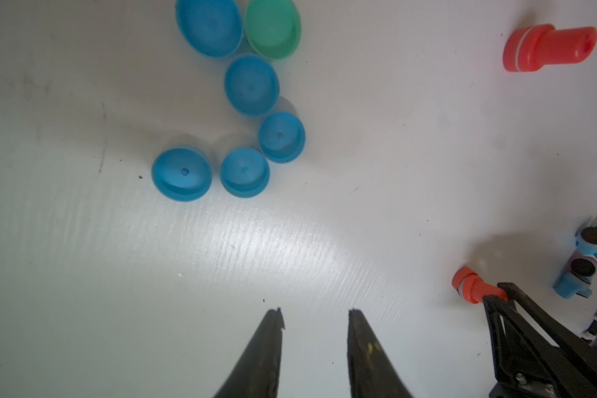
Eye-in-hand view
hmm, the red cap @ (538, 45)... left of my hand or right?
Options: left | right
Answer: right
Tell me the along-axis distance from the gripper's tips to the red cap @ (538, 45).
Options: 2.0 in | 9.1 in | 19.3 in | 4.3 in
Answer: 4.3 in
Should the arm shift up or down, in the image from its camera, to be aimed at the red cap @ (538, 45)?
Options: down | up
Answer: up
